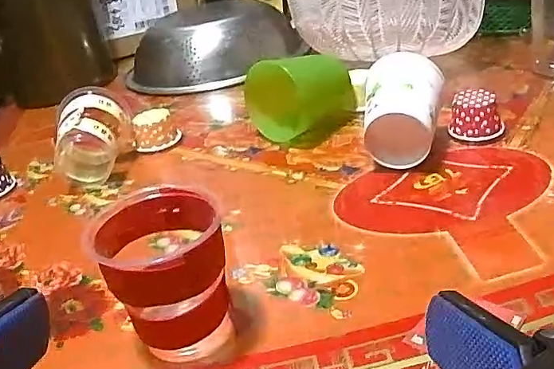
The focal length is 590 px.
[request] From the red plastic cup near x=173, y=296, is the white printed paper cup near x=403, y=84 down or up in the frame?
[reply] Up.
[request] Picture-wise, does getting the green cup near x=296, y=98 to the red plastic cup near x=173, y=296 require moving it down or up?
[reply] Down.
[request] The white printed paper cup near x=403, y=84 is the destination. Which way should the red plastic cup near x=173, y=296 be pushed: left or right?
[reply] Right.
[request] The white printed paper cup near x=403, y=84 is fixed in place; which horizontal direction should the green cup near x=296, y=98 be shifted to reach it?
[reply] Right.
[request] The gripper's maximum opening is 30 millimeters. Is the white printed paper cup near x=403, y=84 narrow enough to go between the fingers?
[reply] No.
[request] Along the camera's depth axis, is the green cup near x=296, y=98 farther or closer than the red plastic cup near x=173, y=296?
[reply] Farther.
